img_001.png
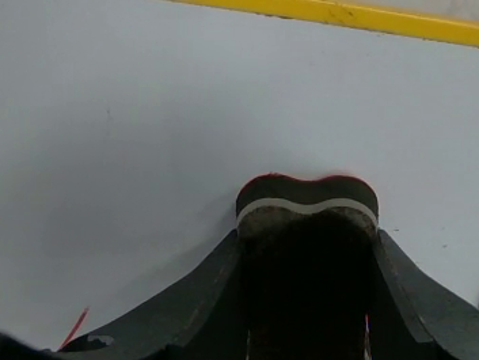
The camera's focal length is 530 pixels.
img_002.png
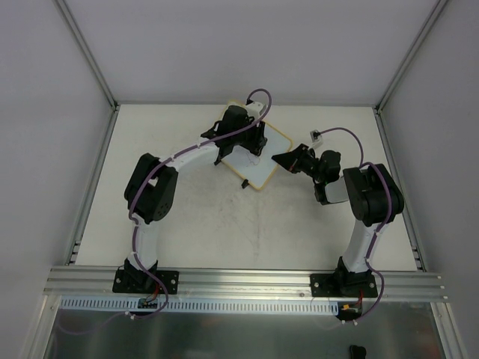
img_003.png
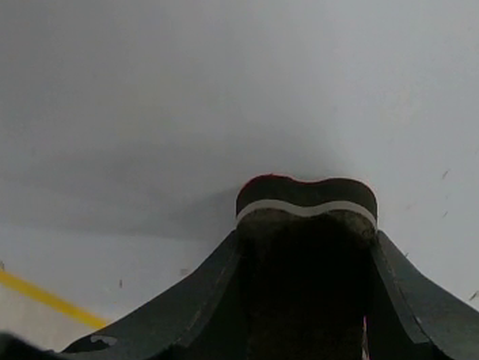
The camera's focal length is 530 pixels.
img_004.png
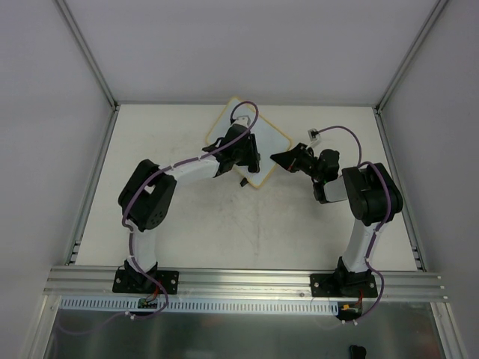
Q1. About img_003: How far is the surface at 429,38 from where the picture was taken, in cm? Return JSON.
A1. {"answer_cm": 11.0}

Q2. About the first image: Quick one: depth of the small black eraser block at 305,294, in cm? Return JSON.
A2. {"answer_cm": 13.8}

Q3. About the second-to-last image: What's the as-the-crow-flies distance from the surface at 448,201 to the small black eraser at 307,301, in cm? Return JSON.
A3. {"answer_cm": 4.4}

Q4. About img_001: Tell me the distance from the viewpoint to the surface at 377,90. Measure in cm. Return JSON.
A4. {"answer_cm": 12.6}

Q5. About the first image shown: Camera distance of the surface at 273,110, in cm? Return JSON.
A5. {"answer_cm": 12.7}

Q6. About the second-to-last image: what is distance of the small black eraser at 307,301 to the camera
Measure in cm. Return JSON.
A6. {"answer_cm": 13.4}

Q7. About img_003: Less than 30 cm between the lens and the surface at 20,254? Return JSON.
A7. {"answer": true}

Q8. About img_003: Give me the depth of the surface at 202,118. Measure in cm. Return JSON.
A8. {"answer_cm": 12.5}

